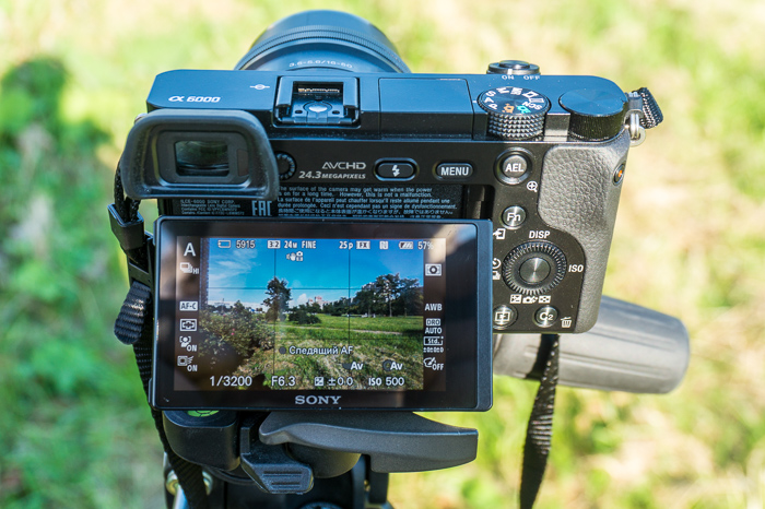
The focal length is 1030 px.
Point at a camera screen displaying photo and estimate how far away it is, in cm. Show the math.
Pixel: (320, 314)
Edges: (156, 314), (484, 314)
Size in pixels = 484 - 156 = 328 px
True size: about 7.9 cm
Depth = focal length * true size / size in pixels = 1030 * 7.9 / 328 = 24.8 cm
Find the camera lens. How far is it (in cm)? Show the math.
Pixel: (322, 46)
Edges: (252, 46), (395, 48)
Size in pixels = sqrt((395 - 252)^2 + (48 - 46)^2) = 143 px
True size: about 4.0 cm
Depth = focal length * true size / size in pixels = 1030 * 4.0 / 143 = 28.8 cm
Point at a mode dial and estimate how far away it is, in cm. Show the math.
Pixel: (515, 111)
Edges: (479, 104), (543, 119)
Size in pixels = sqrt((543 - 479)^2 + (119 - 104)^2) = 66 px
True size: about 1.6 cm
Depth = focal length * true size / size in pixels = 1030 * 1.6 / 66 = 25.0 cm
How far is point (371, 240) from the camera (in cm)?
25.0
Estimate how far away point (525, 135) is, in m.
0.247
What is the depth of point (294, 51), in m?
0.286
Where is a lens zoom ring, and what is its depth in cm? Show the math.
Pixel: (324, 34)
Edges: (254, 45), (402, 60)
Size in pixels = sqrt((402 - 254)^2 + (60 - 45)^2) = 149 px
True size: about 4.2 cm
Depth = focal length * true size / size in pixels = 1030 * 4.2 / 149 = 29.0 cm
